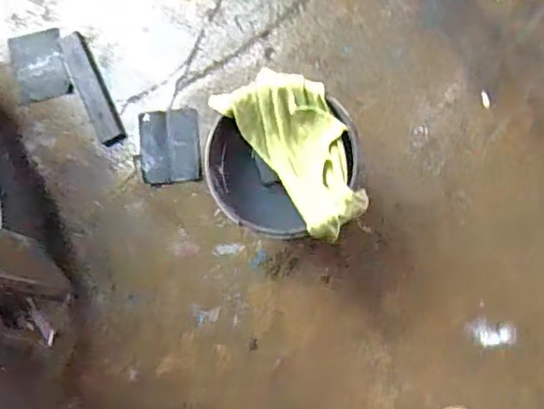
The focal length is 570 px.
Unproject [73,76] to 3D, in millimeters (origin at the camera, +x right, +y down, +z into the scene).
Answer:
(-400, -257, 1152)

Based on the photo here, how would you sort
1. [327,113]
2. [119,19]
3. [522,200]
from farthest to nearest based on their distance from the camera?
[119,19] > [522,200] > [327,113]

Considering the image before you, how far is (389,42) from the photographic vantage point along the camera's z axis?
1069 mm

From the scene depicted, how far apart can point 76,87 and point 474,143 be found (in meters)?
0.782

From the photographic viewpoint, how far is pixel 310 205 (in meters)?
0.827

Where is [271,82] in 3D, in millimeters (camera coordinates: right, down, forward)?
(-1, -179, 840)

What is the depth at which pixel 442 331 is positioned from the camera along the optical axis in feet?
3.435

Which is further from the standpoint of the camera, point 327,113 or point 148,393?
point 148,393

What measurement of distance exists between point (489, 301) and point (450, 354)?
12.1 cm

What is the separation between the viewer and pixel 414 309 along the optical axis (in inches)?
41.05

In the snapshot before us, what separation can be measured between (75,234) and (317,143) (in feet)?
1.859

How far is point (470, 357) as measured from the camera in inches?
41.09

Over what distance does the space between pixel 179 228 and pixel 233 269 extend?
5.11 inches

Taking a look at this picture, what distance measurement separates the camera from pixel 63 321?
1092 millimetres

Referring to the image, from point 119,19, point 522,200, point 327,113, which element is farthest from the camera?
point 119,19

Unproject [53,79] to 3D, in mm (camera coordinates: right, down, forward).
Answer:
(-445, -253, 1162)

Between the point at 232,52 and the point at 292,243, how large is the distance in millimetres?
389

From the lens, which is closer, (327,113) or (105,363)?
(327,113)

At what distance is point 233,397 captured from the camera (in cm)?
107.3

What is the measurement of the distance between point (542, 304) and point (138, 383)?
0.766 m

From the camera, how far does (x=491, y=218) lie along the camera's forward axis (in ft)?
3.425

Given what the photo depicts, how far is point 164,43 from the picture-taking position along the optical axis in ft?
3.767
